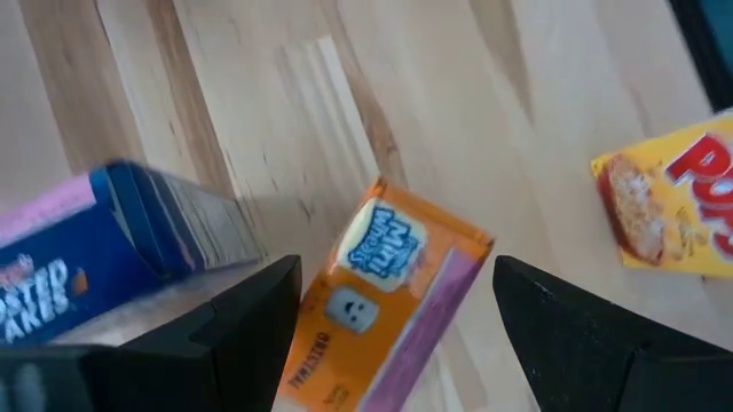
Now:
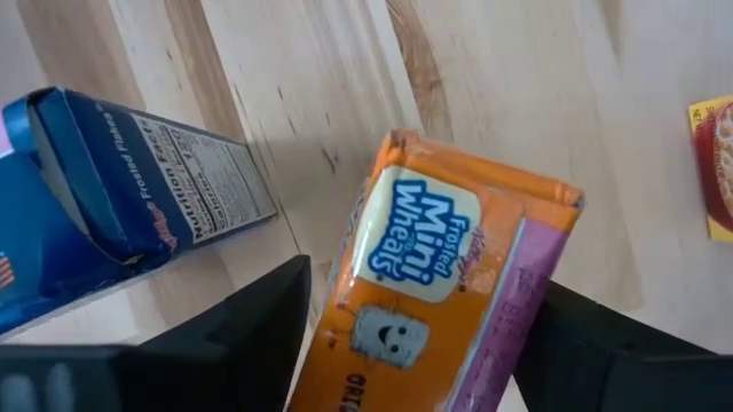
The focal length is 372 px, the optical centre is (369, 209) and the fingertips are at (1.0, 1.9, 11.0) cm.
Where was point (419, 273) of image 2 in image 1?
[379, 269]
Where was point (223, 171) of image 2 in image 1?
[221, 219]
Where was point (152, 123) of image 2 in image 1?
[175, 183]
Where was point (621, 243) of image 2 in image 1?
[552, 267]
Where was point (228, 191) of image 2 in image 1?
[225, 234]
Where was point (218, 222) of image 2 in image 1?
[219, 256]
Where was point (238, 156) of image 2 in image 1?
[230, 209]
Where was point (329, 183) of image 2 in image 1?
[306, 229]
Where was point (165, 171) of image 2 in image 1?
[185, 216]
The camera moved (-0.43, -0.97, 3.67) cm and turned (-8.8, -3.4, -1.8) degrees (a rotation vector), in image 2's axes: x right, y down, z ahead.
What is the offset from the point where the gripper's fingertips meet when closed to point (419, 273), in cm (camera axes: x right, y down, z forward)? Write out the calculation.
In image 1: (379, 269)
Lens distortion: small
With the camera's turn undone = (379, 269) rotated by (8.8, 3.4, 1.8) degrees = (400, 212)
Disparity in y = 212 - 273 = -61 px
Pixels from centre = 212 - 209 = 3 px
Depth = (focal length * move down - pixels from centre * move ahead) / disparity = (372 * (-0.97) - 3 * 3.67) / (-61) = (-360.84 - 11.01) / (-61) = -371.85 / (-61) = 6.1 cm
Right of the camera = (x - centre x) * depth / focal length = (419 - 369) * 6.1 / 372 = 0.8 cm
Down from the camera = (y - centre y) * depth / focal length = (273 - 209) * 6.1 / 372 = 1.0 cm
From the fingertips = (right, down, depth) - fingertips = (0.8, 1.0, 6.1) - (1.0, 1.9, 11.0) = (-0.2, -0.9, -4.9) cm
Between the fingers? no
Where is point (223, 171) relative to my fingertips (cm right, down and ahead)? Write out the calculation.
In image 1: (221, 219)
Lens distortion: small
With the camera's turn undone = (221, 219) rotated by (8.8, 3.4, 1.8) degrees = (246, 158)
Disparity in x = 246 - 223 = 23 px
Pixels from centre = 246 - 369 = -123 px
Depth = (focal length * move right - pixels from centre * move ahead) / disparity = (372 * (-0.43) - (-123) * 3.67) / 23 = (-159.96 - (-451.41)) / 23 = 291.45 / 23 = 12.7 cm
Right of the camera = (x - centre x) * depth / focal length = (223 - 369) * 12.7 / 372 = -5.0 cm
Down from the camera = (y - centre y) * depth / focal length = (171 - 209) * 12.7 / 372 = -1.3 cm
From the fingertips = (right, down, depth) - fingertips = (-5.0, -1.3, 12.7) - (1.0, 1.9, 11.0) = (-6.0, -3.2, 1.7) cm
Between the fingers? no
